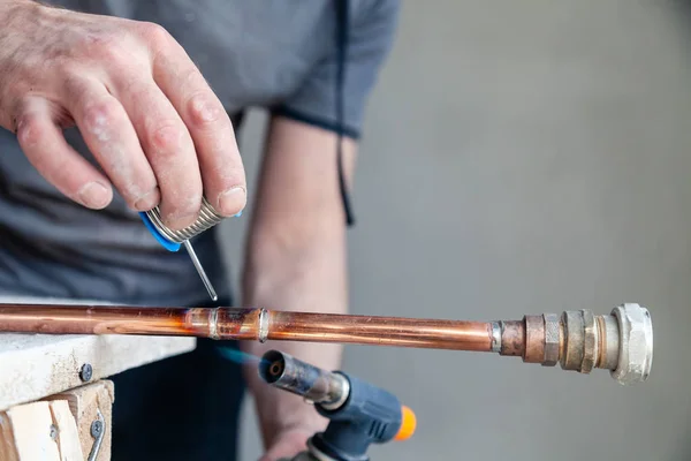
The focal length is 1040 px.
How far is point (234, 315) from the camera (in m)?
0.567
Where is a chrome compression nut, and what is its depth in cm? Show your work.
Pixel: (633, 344)
Endpoints: (632, 383), (633, 304)
Apparent span = sqrt((633 - 632)**2 + (383 - 304)**2) = 79 px
True span ~ 3.9 cm
Depth = focal length * true span / apparent span = 1040 * 3.9 / 79 = 51.3 cm
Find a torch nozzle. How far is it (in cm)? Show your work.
Pixel: (304, 379)
Endpoints: (260, 362), (347, 397)
Apparent span = sqrt((347 - 260)**2 + (397 - 362)**2) = 94 px
True span ~ 5.2 cm
Depth = focal length * true span / apparent span = 1040 * 5.2 / 94 = 57.5 cm
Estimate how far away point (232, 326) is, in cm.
56.6
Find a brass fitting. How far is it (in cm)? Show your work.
Pixel: (585, 341)
Endpoints: (501, 337), (652, 345)
Apparent span = sqrt((652 - 501)**2 + (345 - 337)**2) = 151 px
True span ~ 7.7 cm
Depth = focal length * true span / apparent span = 1040 * 7.7 / 151 = 53.0 cm
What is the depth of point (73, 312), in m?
0.565
